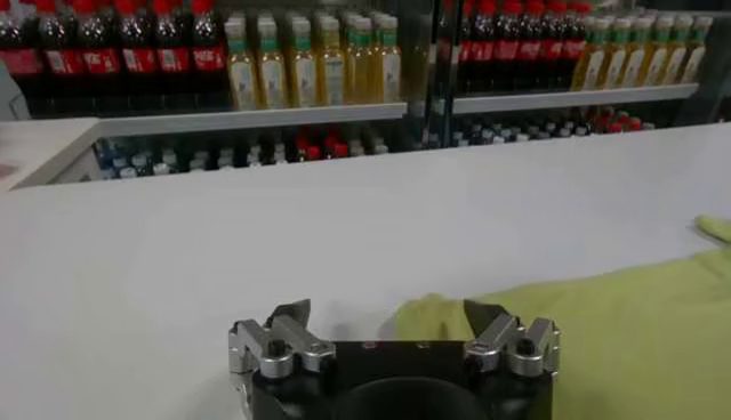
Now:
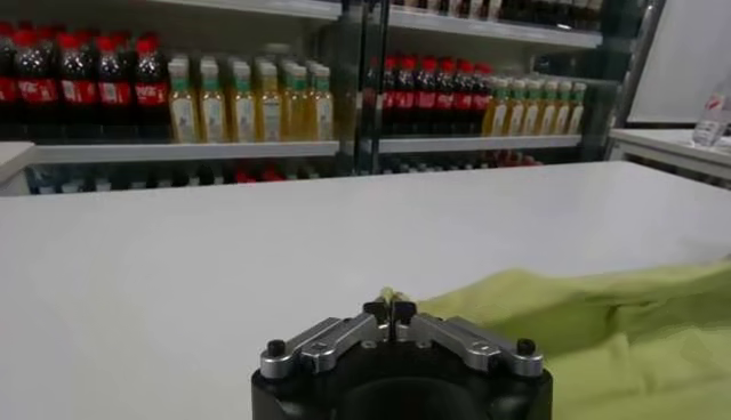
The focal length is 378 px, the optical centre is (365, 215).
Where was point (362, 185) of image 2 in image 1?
[448, 159]
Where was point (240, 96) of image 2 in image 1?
[300, 56]
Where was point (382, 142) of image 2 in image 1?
[456, 101]
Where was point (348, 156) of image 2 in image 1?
[418, 119]
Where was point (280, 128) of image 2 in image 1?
[343, 90]
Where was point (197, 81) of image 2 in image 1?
[254, 42]
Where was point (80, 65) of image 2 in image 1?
[139, 31]
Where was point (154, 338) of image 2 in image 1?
[221, 379]
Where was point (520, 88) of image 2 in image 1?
[624, 28]
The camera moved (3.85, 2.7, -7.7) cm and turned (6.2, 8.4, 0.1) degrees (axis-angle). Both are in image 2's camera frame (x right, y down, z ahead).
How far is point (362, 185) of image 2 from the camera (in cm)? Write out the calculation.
Match in image 1: (448, 159)
Lens distortion: small
With the camera's turn undone = (448, 159) rotated by (-6.2, -8.4, -0.1) degrees = (391, 201)
Disparity in x = 391 − 362 = 29 px
Pixels from centre = 391 − 365 = 26 px
Depth = (focal length × move right − pixels from centre × move ahead) ÷ disparity = (378 × 3.85 − 26 × (-7.7)) ÷ 29 = (1455.3 − (-200.2)) ÷ 29 = 1655.5 ÷ 29 = 57.1 cm
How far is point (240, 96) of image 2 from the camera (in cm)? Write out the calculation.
Match in image 1: (300, 56)
Lens distortion: small
With the camera's turn undone = (300, 56) rotated by (-6.2, -8.4, -0.1) degrees = (245, 98)
Disparity in x = 245 − 240 = 5 px, too small to triangulate
Depth by eye ≈ 96.3 cm
